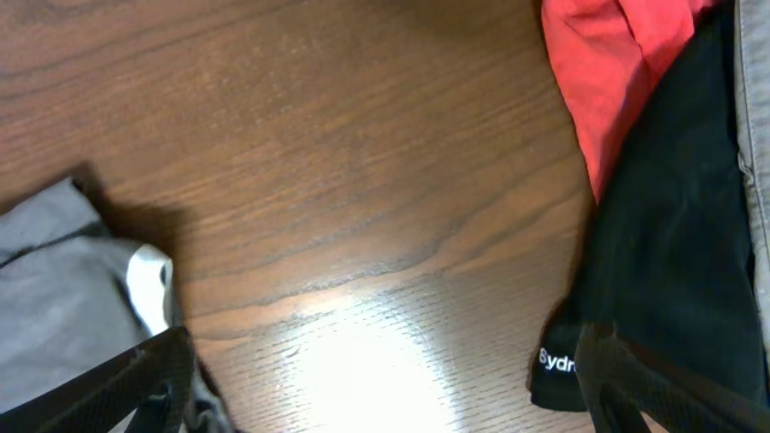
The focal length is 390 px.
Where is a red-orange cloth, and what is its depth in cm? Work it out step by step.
Position in the image: (616, 40)
Edge pixels: (544, 33), (648, 95)
Span in the image = sqrt((648 - 544)**2 + (95 - 33)**2) = 121 px
Actual span ~ 7.3 cm
Distance = focal length * actual span / span in the image = 390 * 7.3 / 121 = 23.5 cm
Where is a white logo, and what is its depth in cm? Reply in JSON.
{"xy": [562, 362], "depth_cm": 25.2}
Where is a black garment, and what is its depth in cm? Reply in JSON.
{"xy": [662, 286], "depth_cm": 23.9}
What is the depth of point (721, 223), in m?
0.231
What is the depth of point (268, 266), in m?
0.258
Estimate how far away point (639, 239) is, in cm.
23.6
